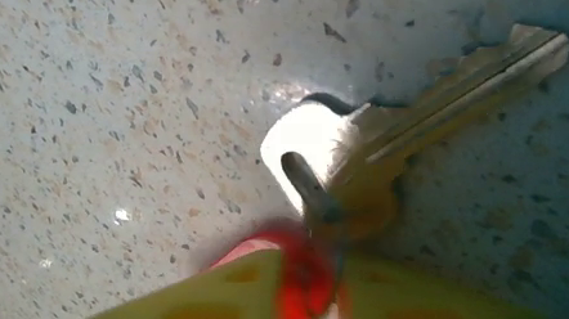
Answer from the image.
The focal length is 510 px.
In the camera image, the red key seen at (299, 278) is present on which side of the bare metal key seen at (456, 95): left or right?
left
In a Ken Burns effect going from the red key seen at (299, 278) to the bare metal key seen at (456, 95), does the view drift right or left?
right
